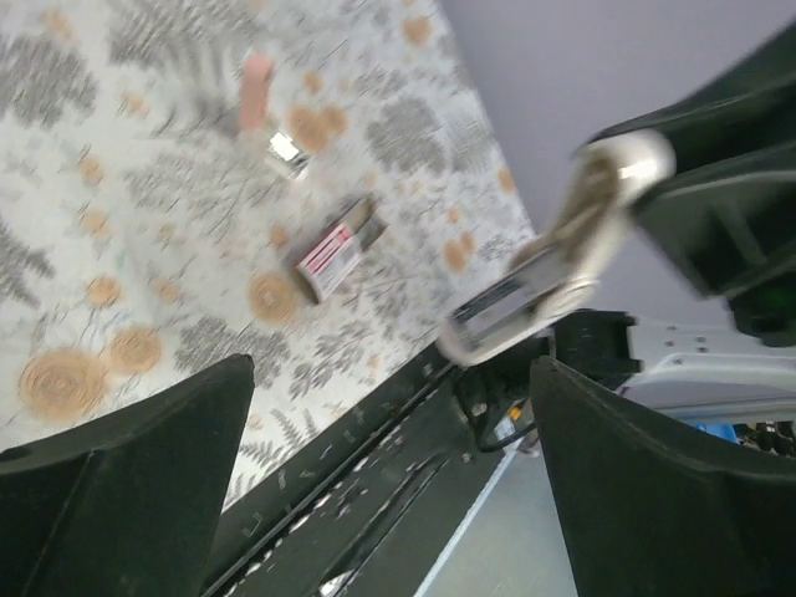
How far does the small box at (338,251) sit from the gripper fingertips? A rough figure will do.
26 cm

